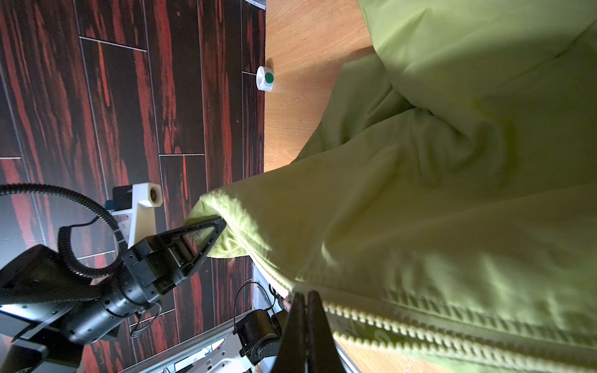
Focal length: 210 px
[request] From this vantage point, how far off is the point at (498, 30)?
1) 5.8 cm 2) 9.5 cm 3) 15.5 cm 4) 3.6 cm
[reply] 3
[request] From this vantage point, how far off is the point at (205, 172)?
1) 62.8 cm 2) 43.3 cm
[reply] 1
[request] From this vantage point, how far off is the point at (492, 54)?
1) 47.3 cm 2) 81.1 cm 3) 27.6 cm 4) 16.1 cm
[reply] 4
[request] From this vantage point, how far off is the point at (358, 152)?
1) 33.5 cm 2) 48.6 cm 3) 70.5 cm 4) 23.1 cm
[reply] 4
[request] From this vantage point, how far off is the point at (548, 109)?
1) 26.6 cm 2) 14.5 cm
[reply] 2
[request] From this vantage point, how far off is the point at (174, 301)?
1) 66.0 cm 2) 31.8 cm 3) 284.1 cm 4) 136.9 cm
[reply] 1
